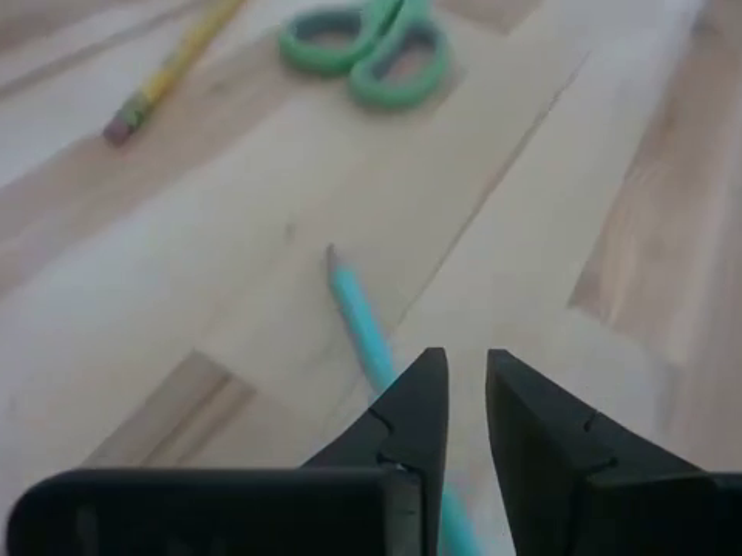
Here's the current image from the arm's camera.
If this photo were rotated 90 degrees clockwise, would the teal pen at (347, 288) be above or below the yellow pencil at (136, 108)?
Answer:
below
Treating the picture as a map oriented with north at the top, which is further south: the teal pen at (347, 288) or the yellow pencil at (136, 108)?
Answer:
the teal pen
Would moving the teal pen at (347, 288) a bit to the left, as the camera sees it, bring it sideways closer to the yellow pencil at (136, 108)?
Answer:
yes
